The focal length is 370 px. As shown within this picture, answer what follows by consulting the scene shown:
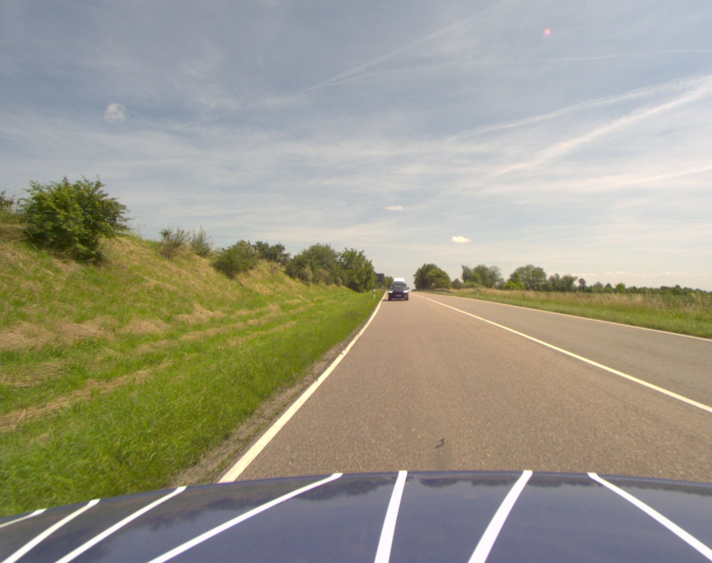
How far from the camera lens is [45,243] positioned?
10.5 meters

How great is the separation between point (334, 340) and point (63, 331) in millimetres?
5544

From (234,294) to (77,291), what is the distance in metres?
6.88

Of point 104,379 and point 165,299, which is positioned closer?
point 104,379

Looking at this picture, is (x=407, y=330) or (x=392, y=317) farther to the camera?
(x=392, y=317)

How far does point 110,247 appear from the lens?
12.2 m

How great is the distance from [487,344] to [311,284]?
84.1 ft

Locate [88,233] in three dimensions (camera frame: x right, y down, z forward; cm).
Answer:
(-728, -133, 1139)

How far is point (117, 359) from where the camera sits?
25.4 feet

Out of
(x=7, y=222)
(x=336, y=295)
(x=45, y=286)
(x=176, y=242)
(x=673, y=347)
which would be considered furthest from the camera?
(x=336, y=295)

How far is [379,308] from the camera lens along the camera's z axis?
2358 cm

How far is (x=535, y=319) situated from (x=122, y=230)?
14712 mm

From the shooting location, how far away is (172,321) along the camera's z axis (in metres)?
10.6

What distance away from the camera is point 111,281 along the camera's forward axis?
1116 cm

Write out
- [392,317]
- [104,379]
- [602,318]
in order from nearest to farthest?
[104,379] → [602,318] → [392,317]

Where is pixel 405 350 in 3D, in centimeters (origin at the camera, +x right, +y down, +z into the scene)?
(127, 170, 891)

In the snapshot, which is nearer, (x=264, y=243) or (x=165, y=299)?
(x=165, y=299)

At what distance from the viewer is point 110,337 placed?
8452 mm

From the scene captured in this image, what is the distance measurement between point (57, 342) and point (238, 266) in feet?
35.8

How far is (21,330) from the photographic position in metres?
7.27

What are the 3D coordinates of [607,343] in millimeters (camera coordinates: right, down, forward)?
(6387, 1580, 8530)

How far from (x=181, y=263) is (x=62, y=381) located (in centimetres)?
1054

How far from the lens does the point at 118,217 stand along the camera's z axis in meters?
11.9
